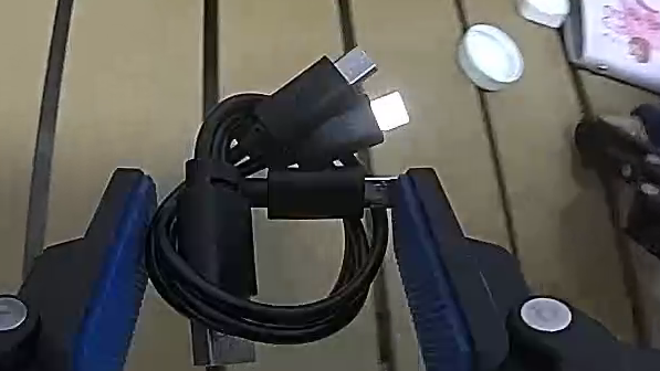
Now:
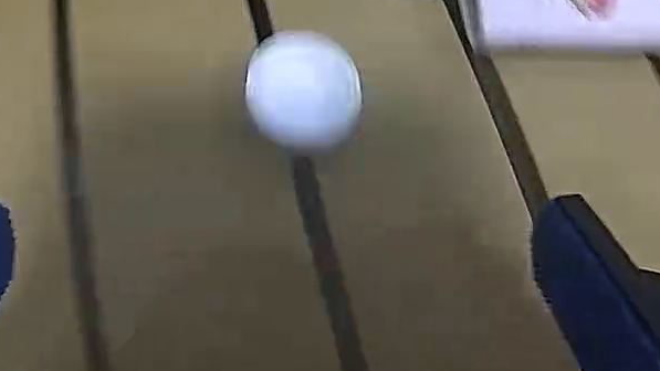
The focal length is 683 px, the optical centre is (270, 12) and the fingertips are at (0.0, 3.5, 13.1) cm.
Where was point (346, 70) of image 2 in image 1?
[515, 54]
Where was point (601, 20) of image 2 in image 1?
[644, 67]
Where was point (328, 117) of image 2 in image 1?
[508, 76]
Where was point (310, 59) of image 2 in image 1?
[499, 43]
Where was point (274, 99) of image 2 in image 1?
[480, 60]
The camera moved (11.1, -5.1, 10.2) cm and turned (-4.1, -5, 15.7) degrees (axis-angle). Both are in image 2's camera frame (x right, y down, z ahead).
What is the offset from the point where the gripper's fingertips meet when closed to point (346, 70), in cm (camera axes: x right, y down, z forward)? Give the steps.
In image 1: (515, 54)
Lens distortion: too large to triangulate
Depth by eye ≈ 17.5 cm
Right of the camera = (x − centre x) × depth ÷ focal length = (346 − 270) × 17.5 ÷ 683 = 1.9 cm
Down from the camera = (y − centre y) × depth ÷ focal length = (70 − 12) × 17.5 ÷ 683 = 1.5 cm
From the fingertips = (right, down, depth) − fingertips = (1.9, 1.5, 17.5) − (0.0, 3.5, 13.1) = (1.9, -2.0, 4.4) cm
Is that point where the fingertips would close? no
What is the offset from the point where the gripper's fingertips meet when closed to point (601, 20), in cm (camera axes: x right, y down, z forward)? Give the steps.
In image 1: (644, 67)
Lens distortion: too large to triangulate
Depth by eye ≈ 18.0 cm
Right of the camera ≈ 9.5 cm
Down from the camera ≈ 0.2 cm
From the fingertips = (right, down, depth) − fingertips = (9.5, 0.2, 18.0) − (0.0, 3.5, 13.1) = (9.5, -3.3, 4.9) cm
Is that point where the fingertips would close? no
